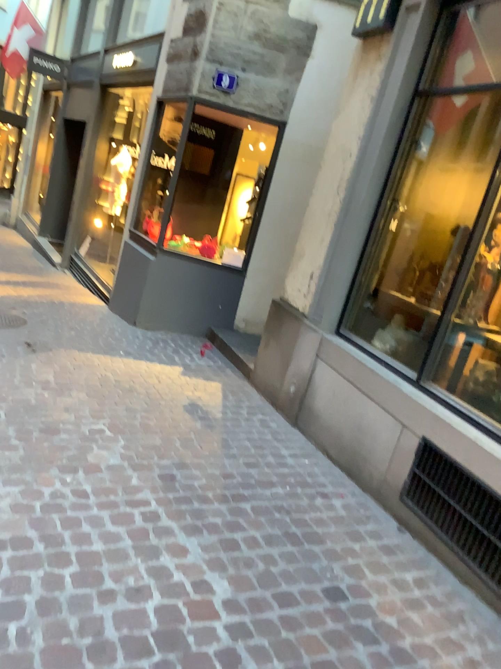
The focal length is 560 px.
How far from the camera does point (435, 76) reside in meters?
3.25

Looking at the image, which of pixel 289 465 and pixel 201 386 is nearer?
pixel 289 465

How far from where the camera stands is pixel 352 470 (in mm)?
3043

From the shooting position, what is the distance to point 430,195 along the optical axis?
11.1ft

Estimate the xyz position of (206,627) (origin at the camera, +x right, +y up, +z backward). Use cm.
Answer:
(-13, -92, -170)

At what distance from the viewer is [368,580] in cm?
216

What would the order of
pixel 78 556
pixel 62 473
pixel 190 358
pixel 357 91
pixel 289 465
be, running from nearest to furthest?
pixel 78 556 < pixel 62 473 < pixel 289 465 < pixel 357 91 < pixel 190 358

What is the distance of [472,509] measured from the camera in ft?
7.56

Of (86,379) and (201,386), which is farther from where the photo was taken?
(201,386)

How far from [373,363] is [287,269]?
4.64 ft

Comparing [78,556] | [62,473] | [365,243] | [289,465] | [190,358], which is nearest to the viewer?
[78,556]

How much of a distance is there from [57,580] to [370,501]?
1615mm

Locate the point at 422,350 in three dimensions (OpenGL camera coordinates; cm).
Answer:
(100, -13, -322)

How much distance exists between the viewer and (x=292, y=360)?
3828 millimetres

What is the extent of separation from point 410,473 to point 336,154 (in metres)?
2.18

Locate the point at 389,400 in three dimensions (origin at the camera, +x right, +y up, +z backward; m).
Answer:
(0.71, -0.37, -2.86)

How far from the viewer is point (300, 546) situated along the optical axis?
2.28 metres

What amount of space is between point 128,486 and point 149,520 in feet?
0.89

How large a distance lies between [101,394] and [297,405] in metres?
1.27

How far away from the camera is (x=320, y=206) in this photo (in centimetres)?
390

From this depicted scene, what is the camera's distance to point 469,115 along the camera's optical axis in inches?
128

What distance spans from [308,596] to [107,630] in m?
0.71

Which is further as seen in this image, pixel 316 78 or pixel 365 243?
pixel 316 78
